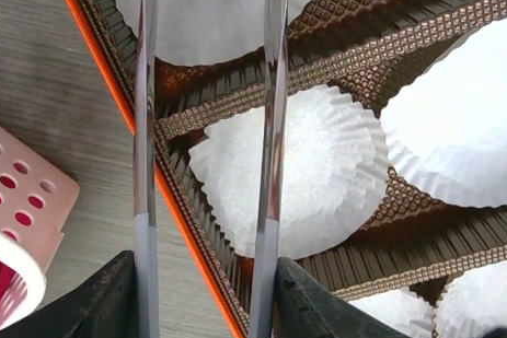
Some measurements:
the paper cup @ <503, 120> left-right relation to gripper: Right
forward gap from the jaw tips along the gripper's axis to the paper cup @ <503, 120>: 3.3 in
